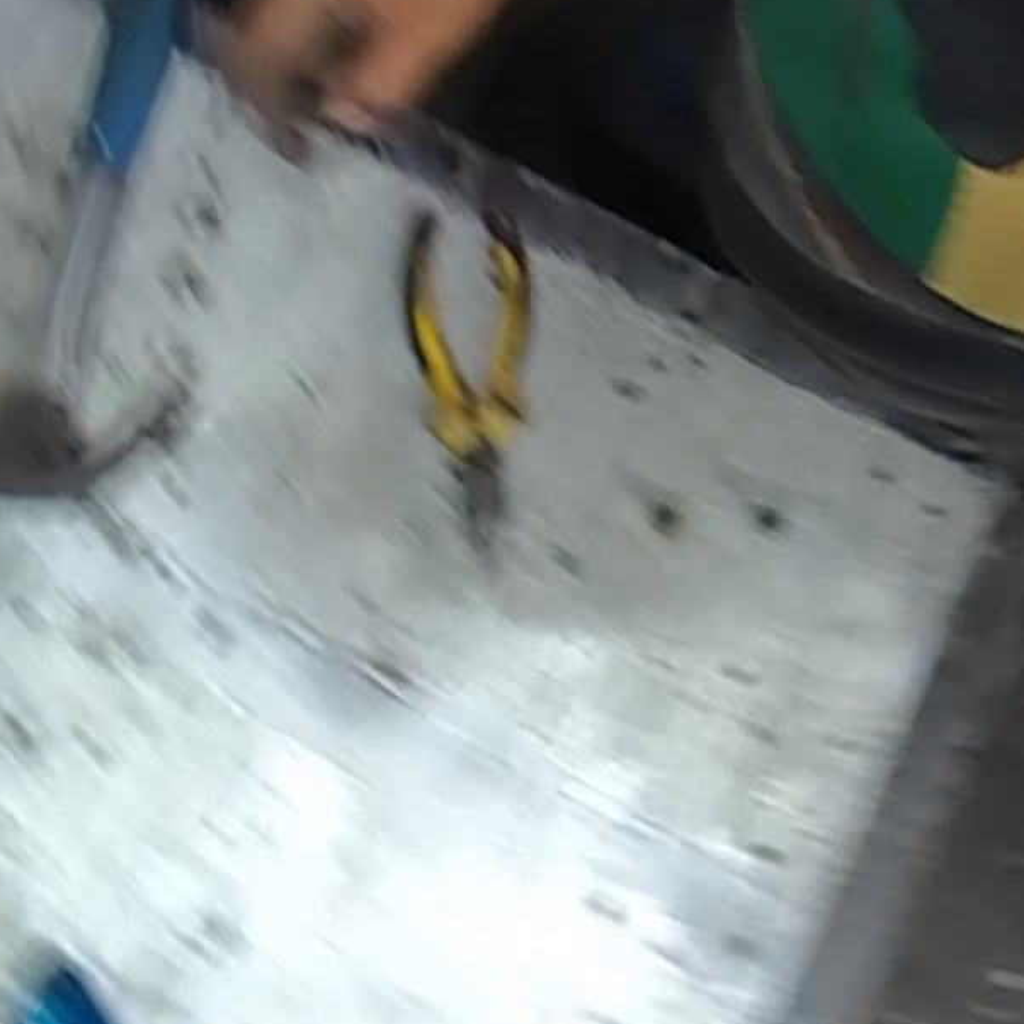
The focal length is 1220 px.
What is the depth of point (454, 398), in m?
0.544
